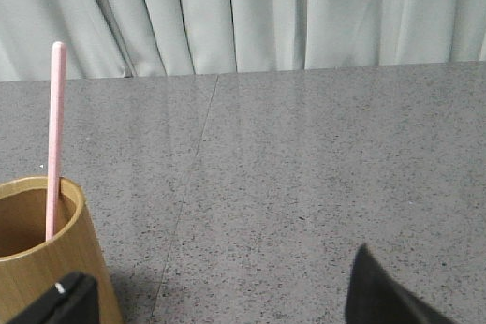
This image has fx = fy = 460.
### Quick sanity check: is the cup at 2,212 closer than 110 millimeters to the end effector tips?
Nope.

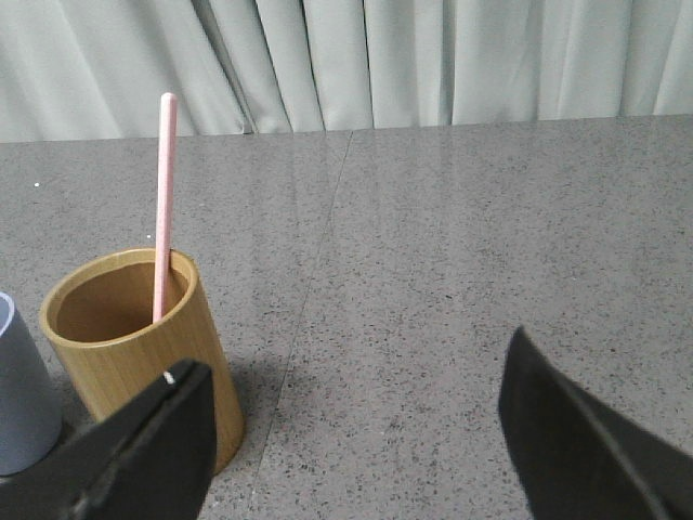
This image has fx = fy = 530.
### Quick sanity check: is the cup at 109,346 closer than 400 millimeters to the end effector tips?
Yep.

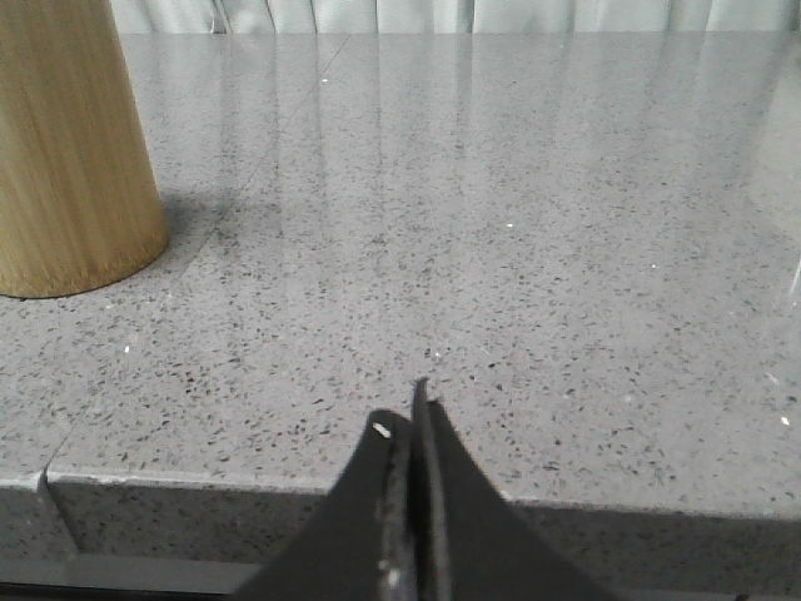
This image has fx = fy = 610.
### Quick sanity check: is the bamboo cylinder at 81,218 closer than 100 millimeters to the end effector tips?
Nope.

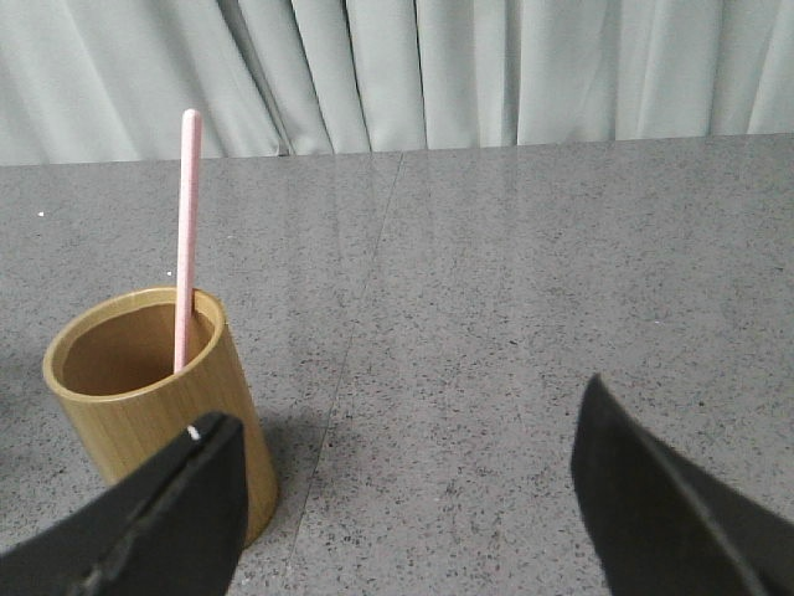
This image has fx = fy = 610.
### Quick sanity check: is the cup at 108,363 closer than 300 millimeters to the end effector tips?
Yep.

